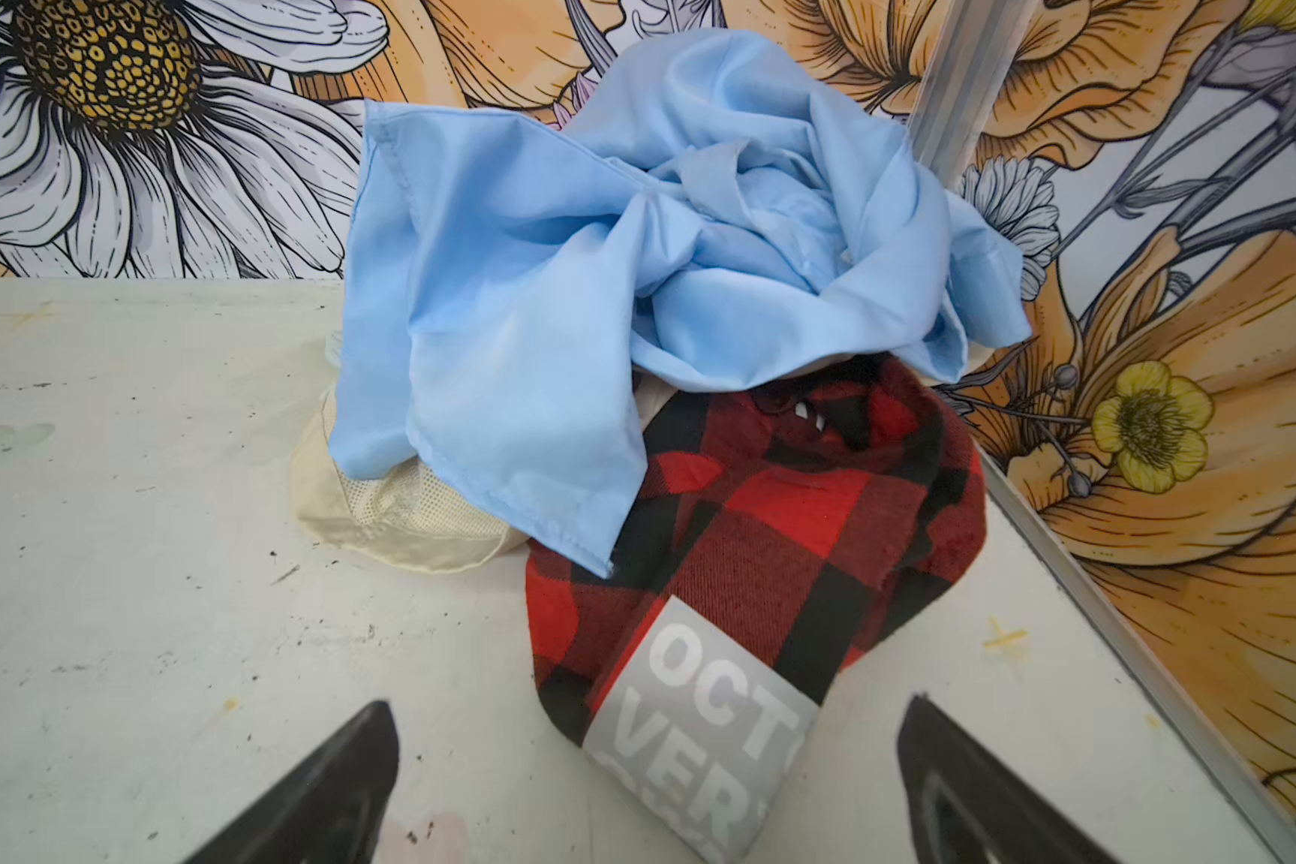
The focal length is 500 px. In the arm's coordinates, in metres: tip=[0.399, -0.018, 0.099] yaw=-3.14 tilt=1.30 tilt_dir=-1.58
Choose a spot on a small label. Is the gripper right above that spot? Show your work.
Small label: at (698, 730)
Spot straight below the gripper: (623, 851)
Error right in the picture ~ 0.019 m
Error up in the picture ~ 0.017 m
Picture right, in the arm's axes = (cos(yaw), sin(yaw)) = (cos(-3.14), sin(-3.14)) = (-1.000, -0.002)
Picture up, in the arm's axes = (-sin(yaw), cos(yaw)) = (0.002, -1.000)
Move = error right * picture right + error up * picture up = 0.019 * (-1.000, -0.002) + 0.017 * (0.002, -1.000) = (-0.019, -0.017) m
Goal = tip + move = (0.399, -0.018) + (-0.019, -0.017) = (0.380, -0.035) m
Distance to move = sqrt((-0.019)**2 + (-0.017)**2) = 0.025 m
Lined up (within 0.02 m)? 0.025 >= 0.02, so no
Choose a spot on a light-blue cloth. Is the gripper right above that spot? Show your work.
Light-blue cloth: at (718, 236)
Spot straight below the gripper: (623, 851)
Error right in the picture ~ 0.026 m
Error up in the picture ~ 0.148 m
Picture right, in the arm's axes = (cos(yaw), sin(yaw)) = (cos(-3.14), sin(-3.14)) = (-1.000, -0.002)
Picture up, in the arm's axes = (-sin(yaw), cos(yaw)) = (0.002, -1.000)
Move = error right * picture right + error up * picture up = 0.026 * (-1.000, -0.002) + 0.148 * (0.002, -1.000) = (-0.026, -0.148) m
Goal = tip + move = (0.399, -0.018) + (-0.026, -0.148) = (0.373, -0.166) m
Distance to move = sqrt((-0.026)**2 + (-0.148)**2) = 0.150 m
Lined up (within 0.02 m)? 0.150 >= 0.02, so no
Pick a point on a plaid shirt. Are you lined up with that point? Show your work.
Plaid shirt: at (808, 518)
Spot straight below the gripper: (623, 851)
Error right in the picture ~ 0.054 m
Error up in the picture ~ 0.066 m
Picture right, in the arm's axes = (cos(yaw), sin(yaw)) = (cos(-3.14), sin(-3.14)) = (-1.000, -0.002)
Picture up, in the arm's axes = (-sin(yaw), cos(yaw)) = (0.002, -1.000)
Move = error right * picture right + error up * picture up = 0.054 * (-1.000, -0.002) + 0.066 * (0.002, -1.000) = (-0.054, -0.066) m
Goal = tip + move = (0.399, -0.018) + (-0.054, -0.066) = (0.345, -0.084) m
Distance to move = sqrt((-0.054)**2 + (-0.066)**2) = 0.085 m
Lined up (within 0.02 m)? 0.085 >= 0.02, so no
